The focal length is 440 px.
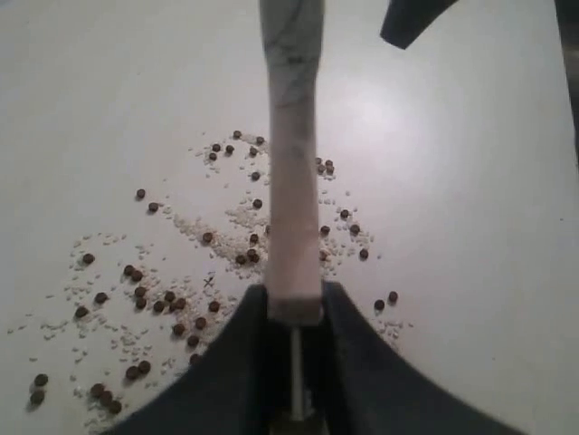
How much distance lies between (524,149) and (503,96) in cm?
9.0

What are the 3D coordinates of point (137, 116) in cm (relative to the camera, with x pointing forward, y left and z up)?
(43.9, 14.8, 7.9)

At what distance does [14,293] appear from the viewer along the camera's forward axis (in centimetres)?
31.3

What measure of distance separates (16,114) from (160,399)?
1.415 feet

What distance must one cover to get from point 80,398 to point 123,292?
73 mm

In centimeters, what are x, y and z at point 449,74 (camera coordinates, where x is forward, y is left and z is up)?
(55.9, -20.1, 15.2)

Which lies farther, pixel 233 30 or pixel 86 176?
pixel 233 30

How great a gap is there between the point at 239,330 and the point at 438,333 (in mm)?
283

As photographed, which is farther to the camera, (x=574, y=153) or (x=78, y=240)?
(x=574, y=153)

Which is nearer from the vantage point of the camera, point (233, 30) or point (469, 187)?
point (469, 187)

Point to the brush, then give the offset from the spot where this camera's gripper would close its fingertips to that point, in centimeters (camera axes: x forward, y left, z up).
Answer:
(294,199), offset (-1.9, 0.0, 3.1)

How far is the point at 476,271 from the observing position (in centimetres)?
37.6

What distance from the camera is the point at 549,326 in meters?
0.352

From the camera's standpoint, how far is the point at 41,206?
0.360 meters

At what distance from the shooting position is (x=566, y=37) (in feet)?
2.265

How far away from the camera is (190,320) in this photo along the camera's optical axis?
0.316 metres

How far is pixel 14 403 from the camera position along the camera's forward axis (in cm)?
26.9

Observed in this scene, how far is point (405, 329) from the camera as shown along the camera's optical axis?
33.4cm
